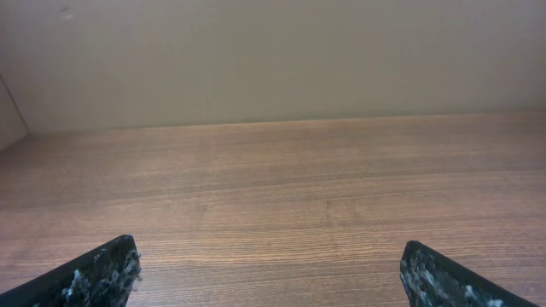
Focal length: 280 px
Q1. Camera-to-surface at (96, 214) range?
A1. ~378 mm

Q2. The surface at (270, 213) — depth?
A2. ~364 mm

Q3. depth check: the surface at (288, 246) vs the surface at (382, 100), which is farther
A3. The surface at (382, 100)

